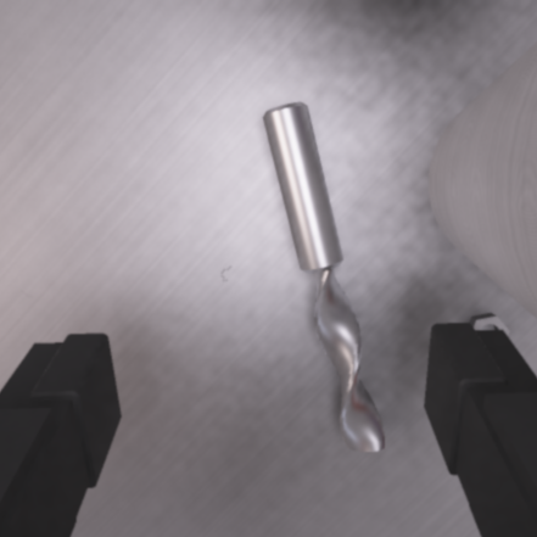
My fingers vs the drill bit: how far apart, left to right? 1.3 centimeters to the right
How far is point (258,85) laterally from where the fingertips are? 0.3 centimeters to the left
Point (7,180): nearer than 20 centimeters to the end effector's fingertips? yes
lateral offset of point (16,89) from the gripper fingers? 6.5 centimeters to the left
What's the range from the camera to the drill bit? 15.3 centimeters
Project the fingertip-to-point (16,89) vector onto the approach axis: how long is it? 5.9 centimeters
